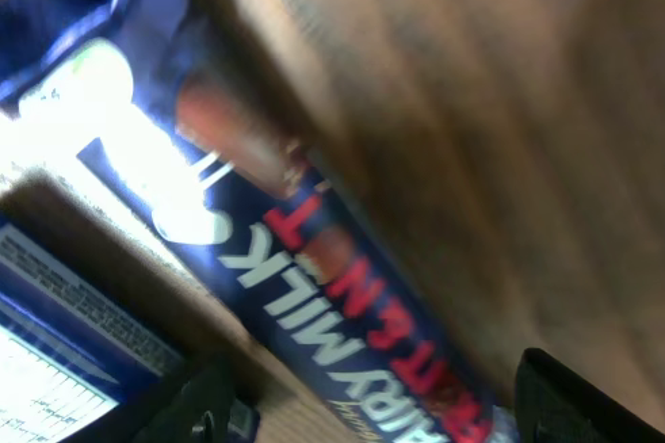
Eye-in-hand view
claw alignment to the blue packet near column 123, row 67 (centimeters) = left by 3.3 / up by 6.4
